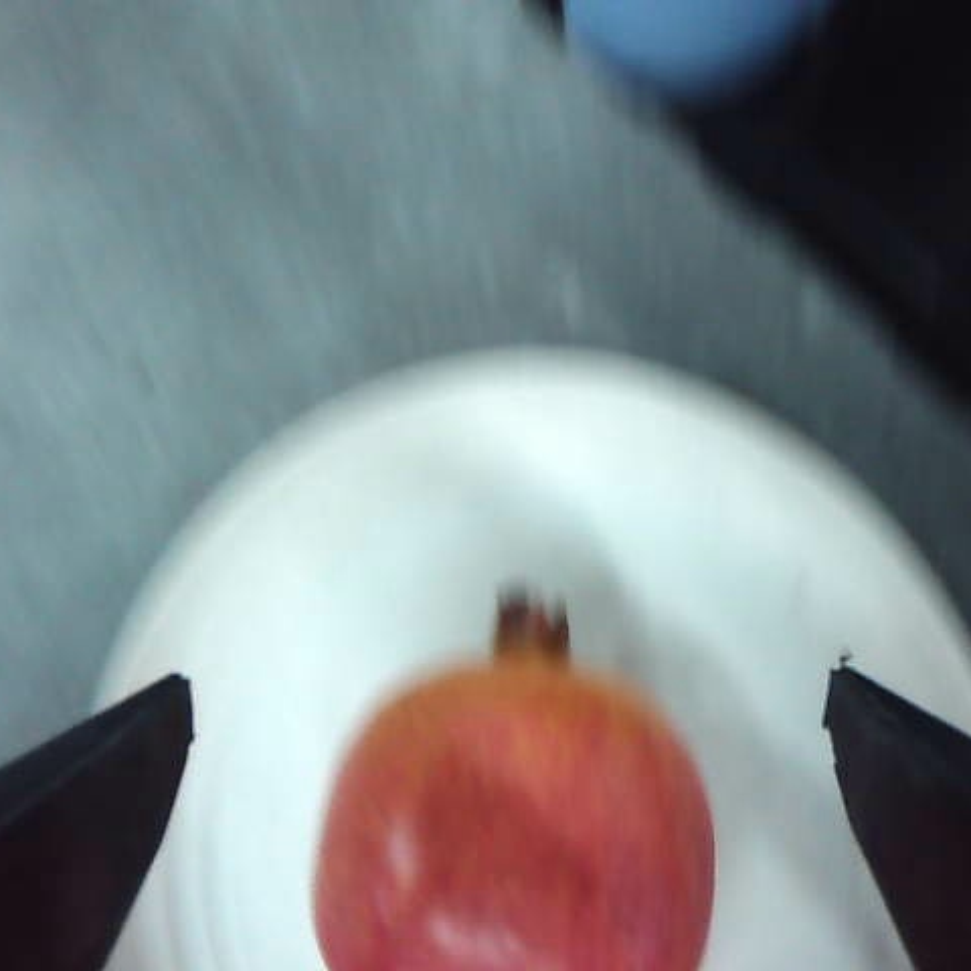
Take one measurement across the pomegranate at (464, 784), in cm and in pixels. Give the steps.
Real size ≈ 6.7 cm
Edges: (334, 784), (702, 784)
Size in pixels = 702 - 334 = 368 px
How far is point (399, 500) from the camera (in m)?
0.23
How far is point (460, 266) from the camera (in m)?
0.26
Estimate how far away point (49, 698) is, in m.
0.24
